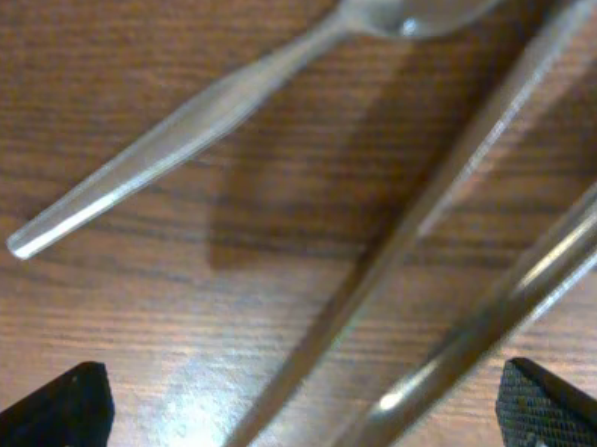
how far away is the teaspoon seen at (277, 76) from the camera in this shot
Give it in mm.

104

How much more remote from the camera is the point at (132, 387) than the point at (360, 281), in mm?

23

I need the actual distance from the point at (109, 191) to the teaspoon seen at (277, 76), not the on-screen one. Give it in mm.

51

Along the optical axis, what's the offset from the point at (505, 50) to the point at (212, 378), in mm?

34

